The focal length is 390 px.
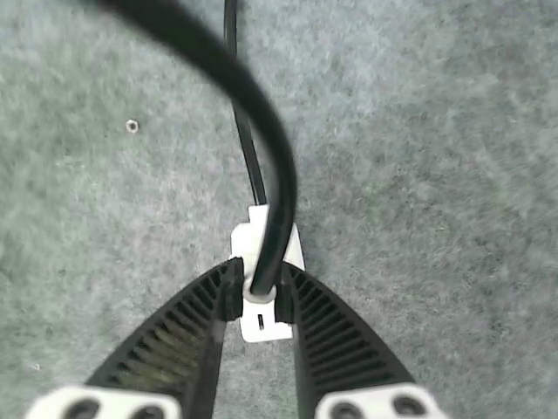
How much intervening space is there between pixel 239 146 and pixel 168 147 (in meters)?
0.032

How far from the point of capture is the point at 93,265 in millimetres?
184

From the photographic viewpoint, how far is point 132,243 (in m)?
0.183

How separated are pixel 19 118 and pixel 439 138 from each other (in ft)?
0.625

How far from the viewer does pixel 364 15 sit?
17.5 centimetres

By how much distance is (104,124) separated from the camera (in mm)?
179

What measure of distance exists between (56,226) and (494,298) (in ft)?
0.672

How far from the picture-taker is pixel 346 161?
179mm

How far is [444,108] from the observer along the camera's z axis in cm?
17.8

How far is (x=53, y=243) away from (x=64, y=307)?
3.0cm

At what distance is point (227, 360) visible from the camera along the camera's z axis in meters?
0.186

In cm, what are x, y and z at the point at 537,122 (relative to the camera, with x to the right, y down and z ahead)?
(11.8, -3.8, 17.8)

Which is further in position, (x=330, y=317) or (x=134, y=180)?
(x=134, y=180)

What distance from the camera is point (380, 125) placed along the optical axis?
0.178 meters

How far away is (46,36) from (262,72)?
0.321 feet

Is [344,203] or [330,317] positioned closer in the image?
[330,317]

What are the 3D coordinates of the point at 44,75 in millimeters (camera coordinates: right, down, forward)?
(-103, -59, 178)

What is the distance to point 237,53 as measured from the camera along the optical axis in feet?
0.579

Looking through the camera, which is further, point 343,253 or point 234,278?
point 343,253

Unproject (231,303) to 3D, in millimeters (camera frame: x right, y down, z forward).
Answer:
(-13, 28, 115)

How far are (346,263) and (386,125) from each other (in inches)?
2.56
